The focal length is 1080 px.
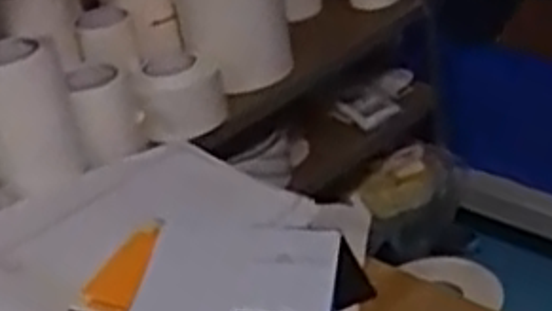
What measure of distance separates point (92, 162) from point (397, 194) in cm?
76.1

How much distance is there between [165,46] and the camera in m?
1.774

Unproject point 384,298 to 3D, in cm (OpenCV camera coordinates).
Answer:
(12.5, 16.6, 125.7)

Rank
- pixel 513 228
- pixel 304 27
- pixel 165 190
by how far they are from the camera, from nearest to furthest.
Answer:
1. pixel 165 190
2. pixel 304 27
3. pixel 513 228

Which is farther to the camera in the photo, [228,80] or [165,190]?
[228,80]

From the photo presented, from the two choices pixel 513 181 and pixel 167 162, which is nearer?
pixel 167 162

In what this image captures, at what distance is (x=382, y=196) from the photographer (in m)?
2.132

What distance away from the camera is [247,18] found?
68.07 inches

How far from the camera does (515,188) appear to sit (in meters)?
2.209

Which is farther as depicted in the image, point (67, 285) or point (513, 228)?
point (513, 228)

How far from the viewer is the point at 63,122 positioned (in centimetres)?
150.8

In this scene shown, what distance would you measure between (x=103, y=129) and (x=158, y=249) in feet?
0.997

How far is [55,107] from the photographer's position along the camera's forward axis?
1.509 meters

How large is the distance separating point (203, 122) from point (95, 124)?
0.661 feet

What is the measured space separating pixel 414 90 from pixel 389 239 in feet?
1.077

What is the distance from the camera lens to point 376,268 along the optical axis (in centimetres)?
125.8

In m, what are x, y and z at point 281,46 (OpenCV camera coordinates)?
(0.010, -0.185, 1.827)

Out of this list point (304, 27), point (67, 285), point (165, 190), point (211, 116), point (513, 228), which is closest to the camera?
point (67, 285)

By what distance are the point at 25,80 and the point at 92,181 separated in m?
0.161

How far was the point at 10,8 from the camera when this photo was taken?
1624 millimetres

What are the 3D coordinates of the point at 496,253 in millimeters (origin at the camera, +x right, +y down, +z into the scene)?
(473, 210, 2313)

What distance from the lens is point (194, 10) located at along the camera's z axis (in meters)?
1.721

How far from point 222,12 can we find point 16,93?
15.07 inches
